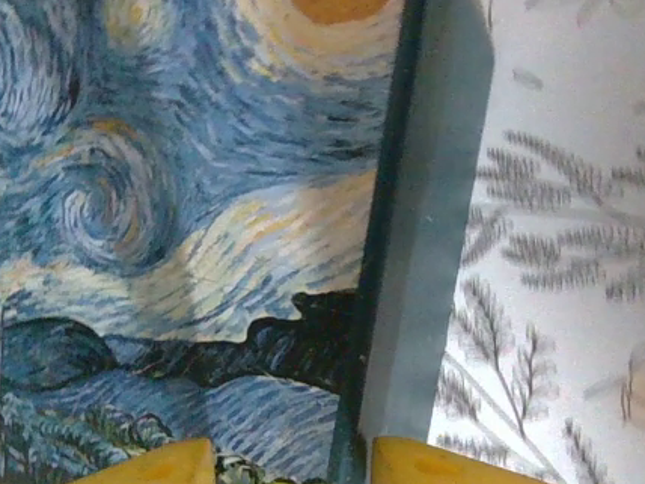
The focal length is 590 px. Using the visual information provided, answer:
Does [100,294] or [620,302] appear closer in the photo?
[100,294]

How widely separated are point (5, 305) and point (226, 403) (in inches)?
2.06

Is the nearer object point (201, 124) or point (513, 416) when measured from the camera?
point (201, 124)

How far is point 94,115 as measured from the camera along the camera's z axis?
0.100 metres

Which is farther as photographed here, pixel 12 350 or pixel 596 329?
pixel 596 329

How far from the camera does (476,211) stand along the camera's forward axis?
5.91 inches

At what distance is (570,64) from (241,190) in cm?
9.4

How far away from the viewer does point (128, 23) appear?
3.79 inches

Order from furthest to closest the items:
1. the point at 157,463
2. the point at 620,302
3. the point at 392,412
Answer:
1. the point at 620,302
2. the point at 392,412
3. the point at 157,463

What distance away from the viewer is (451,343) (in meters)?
0.153

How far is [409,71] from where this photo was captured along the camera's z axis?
7.9cm

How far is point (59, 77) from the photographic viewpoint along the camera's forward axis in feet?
0.338

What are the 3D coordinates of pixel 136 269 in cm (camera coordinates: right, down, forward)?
(-3.1, 0.5, 9.7)

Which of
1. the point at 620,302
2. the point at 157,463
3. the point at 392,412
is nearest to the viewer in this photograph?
the point at 157,463

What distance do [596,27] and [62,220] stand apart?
124 millimetres

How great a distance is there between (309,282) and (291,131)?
0.072 ft

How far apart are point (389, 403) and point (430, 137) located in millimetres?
45

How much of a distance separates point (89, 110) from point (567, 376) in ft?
0.394

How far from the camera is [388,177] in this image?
0.081 m

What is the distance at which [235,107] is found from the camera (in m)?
0.089

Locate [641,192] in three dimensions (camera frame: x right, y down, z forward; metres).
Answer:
(0.072, -0.011, 0.136)

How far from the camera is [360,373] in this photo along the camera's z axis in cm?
8.3

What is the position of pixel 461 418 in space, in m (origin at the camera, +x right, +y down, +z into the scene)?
(0.035, 0.045, 0.152)
